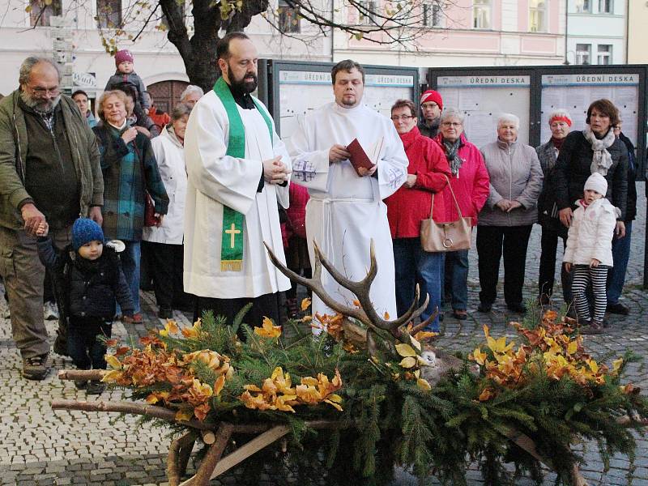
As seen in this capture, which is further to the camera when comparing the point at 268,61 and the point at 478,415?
the point at 268,61

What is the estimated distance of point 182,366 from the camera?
13.8 feet

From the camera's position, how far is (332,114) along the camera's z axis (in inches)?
289

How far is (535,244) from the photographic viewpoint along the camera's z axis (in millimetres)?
15055

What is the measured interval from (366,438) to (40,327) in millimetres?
3665

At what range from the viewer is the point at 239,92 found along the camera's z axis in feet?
19.6

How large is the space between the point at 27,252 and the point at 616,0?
42950mm

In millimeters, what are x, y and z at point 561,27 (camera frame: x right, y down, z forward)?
(9258, -8407, 40531)

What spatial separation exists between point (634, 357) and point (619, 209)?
4.54 metres

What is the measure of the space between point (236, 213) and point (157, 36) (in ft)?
87.6

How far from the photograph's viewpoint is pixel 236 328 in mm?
4715

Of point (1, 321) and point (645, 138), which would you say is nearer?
point (1, 321)

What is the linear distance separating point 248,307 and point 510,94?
7.29 metres

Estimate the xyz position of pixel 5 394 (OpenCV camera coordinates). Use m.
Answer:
(-2.02, 0.96, 6.60)

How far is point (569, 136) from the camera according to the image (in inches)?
357

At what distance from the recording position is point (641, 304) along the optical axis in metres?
9.99

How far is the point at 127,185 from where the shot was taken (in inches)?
348

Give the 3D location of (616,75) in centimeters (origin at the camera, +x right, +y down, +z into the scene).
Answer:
(313, -180, 1117)

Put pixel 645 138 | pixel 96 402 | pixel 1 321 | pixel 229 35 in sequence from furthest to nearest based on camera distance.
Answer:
pixel 645 138, pixel 1 321, pixel 229 35, pixel 96 402

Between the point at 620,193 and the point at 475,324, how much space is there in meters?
1.67

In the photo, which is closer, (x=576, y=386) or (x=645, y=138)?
(x=576, y=386)

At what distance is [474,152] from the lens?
902cm

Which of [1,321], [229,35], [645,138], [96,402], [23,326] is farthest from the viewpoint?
[645,138]
